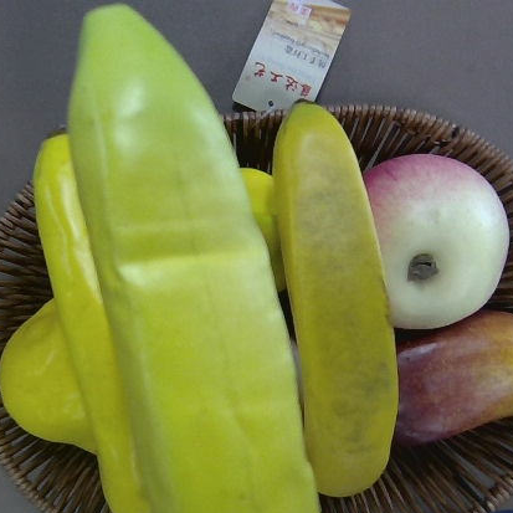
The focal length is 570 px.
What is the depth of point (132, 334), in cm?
12.7
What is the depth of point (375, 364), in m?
0.23
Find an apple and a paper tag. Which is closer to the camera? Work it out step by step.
Apple: at (440, 220), depth: about 24.5 cm
Paper tag: at (295, 49), depth: about 31.3 cm
Comparison: 24.5 < 31.3
Closer to the camera: apple
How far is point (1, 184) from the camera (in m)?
0.33
